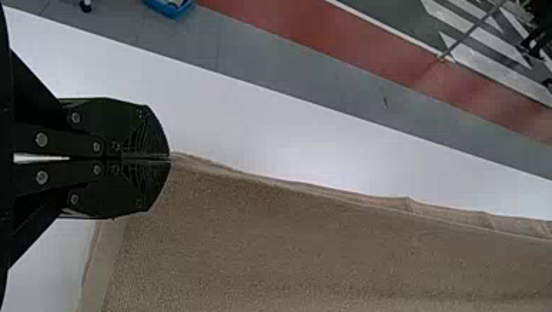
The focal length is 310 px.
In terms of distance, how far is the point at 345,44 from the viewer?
2.487 metres

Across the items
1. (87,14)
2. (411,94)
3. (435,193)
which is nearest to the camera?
(435,193)

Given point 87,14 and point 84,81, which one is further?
point 87,14

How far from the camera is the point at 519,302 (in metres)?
0.462

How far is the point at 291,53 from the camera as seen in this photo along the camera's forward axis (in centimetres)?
206.1

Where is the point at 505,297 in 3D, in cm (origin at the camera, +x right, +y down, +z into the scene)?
(34.0, 21.0, 45.5)

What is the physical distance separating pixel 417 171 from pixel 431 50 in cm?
332.5

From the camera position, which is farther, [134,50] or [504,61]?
[504,61]

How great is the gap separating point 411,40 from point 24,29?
349.6 centimetres

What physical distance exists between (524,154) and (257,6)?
107.75 inches

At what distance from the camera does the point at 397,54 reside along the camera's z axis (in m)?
2.839

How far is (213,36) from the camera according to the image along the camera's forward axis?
1.799 metres

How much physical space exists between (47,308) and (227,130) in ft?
0.827

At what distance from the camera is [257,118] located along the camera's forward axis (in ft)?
1.425

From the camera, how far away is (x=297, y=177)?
41.0 cm

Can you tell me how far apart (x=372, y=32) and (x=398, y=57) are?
340 mm

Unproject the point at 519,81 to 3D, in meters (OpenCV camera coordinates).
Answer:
(3.284, -0.998, 4.162)

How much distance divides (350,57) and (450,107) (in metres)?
1.064

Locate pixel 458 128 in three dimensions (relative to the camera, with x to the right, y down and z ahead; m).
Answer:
(1.510, -0.223, 2.558)

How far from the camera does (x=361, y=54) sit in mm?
2509

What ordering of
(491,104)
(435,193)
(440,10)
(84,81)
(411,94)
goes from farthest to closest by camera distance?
(440,10)
(491,104)
(411,94)
(435,193)
(84,81)

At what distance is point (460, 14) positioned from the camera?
4.711 meters

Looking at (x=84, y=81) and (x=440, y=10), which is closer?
(x=84, y=81)
